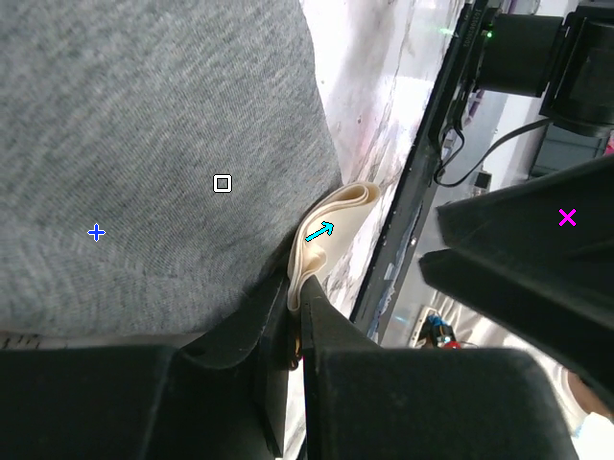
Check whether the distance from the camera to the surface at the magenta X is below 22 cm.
Yes.

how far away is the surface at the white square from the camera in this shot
8.7 cm.

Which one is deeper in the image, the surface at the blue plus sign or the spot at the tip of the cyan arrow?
The spot at the tip of the cyan arrow.

